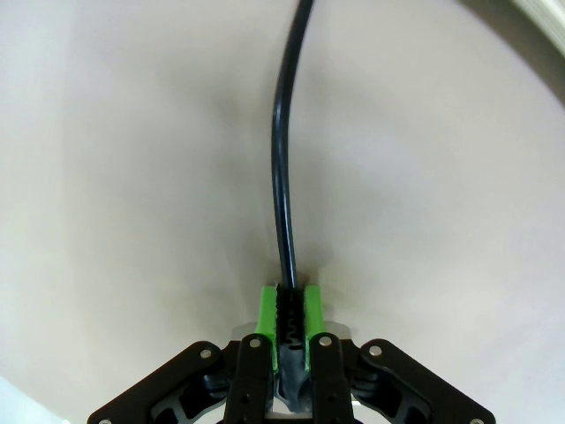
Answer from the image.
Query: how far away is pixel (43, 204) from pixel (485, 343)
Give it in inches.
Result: roughly 11.1in
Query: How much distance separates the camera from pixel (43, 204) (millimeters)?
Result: roughly 140mm
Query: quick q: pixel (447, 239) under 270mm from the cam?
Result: yes
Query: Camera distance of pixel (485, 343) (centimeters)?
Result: roughly 17.3cm
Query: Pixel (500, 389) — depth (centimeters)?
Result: roughly 19.0cm
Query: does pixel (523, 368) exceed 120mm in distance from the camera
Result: yes
